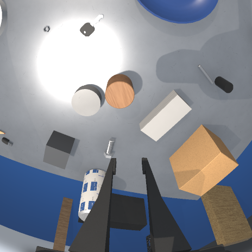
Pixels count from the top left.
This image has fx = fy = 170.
Distance of the cap near [86, 100] from the lens?
10.9 inches
how far away is the cylinder near [119, 91] from the camera in this shot
9.7 inches
Taking depth into account, what's the distance between the key near [89, 26] and the cap near [86, 100]?
4.9 inches
Between the bolt near [109, 150] and the nut near [45, 27], which is at greater depth?
the bolt
How much distance separates the camera from the key near [89, 26]?
9.0 inches
So how far away from us is the cube near [58, 149] in this picture?
11.8 inches
